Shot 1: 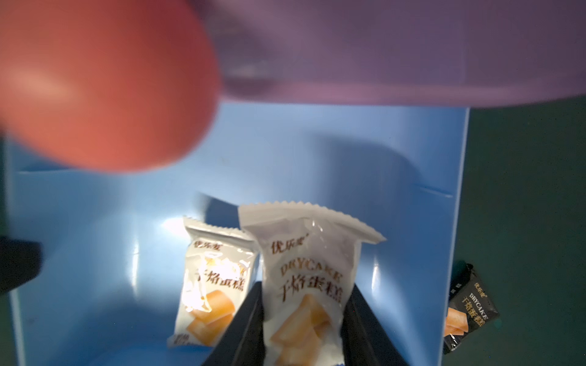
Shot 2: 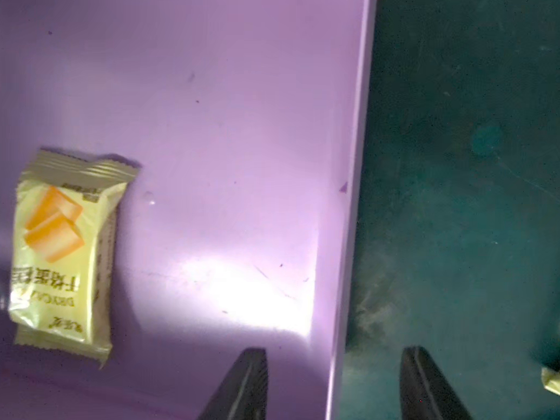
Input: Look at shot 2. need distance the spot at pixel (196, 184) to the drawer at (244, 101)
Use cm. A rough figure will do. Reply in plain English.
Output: Approximately 4cm.
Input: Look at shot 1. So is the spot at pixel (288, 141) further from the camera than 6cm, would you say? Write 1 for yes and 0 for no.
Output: 1
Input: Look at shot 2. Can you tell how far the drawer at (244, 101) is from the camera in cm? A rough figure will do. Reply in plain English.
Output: Approximately 16cm.
